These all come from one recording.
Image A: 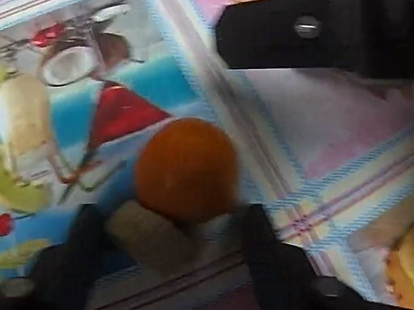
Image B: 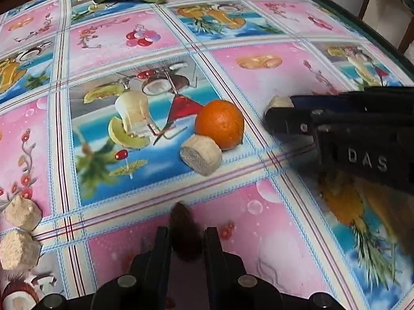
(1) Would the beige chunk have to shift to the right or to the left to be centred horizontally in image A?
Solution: right
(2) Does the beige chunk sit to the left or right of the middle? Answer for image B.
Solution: left
